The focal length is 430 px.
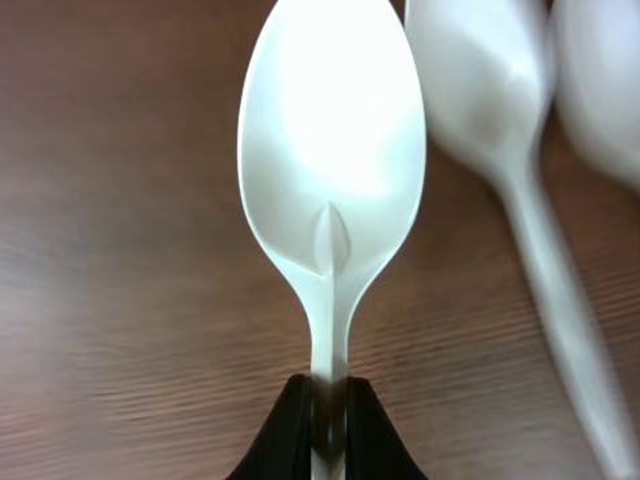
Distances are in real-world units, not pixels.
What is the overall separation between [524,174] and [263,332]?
90mm

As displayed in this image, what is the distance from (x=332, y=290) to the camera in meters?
0.097

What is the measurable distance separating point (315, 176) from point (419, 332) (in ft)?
0.194

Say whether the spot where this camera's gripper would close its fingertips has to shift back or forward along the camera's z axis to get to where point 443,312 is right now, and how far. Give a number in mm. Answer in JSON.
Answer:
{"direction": "forward", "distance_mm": 34}

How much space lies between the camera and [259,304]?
0.423ft

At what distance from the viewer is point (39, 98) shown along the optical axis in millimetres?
128

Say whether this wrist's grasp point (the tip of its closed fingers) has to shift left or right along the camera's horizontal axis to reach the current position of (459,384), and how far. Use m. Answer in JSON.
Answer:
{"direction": "right", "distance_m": 0.040}

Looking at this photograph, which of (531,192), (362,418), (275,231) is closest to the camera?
(362,418)

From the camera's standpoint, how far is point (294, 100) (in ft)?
0.330

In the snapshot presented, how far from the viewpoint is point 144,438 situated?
0.130 m

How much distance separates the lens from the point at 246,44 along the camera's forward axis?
0.128m

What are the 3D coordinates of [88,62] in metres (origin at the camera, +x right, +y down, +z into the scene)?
(-0.068, -0.053, 0.128)

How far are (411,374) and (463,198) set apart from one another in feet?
0.180

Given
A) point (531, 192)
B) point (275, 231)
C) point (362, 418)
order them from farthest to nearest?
1. point (531, 192)
2. point (275, 231)
3. point (362, 418)

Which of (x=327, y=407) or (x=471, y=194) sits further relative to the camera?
(x=471, y=194)

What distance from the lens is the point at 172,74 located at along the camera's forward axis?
0.420ft

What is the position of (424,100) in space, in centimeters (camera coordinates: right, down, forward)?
(3.0, -3.9, 12.1)

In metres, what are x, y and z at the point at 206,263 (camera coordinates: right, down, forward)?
(-0.034, 0.007, 0.129)

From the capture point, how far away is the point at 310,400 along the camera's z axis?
88mm

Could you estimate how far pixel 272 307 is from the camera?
12.9 centimetres

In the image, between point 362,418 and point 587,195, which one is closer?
point 362,418

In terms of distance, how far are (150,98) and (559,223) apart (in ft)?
0.420

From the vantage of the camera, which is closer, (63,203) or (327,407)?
(327,407)

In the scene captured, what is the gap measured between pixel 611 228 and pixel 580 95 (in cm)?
4.1

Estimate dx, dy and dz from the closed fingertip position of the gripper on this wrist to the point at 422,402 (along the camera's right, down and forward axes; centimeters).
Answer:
(2.9, 1.4, 3.4)

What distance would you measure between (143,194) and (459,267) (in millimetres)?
96

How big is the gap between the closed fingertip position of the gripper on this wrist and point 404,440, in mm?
49
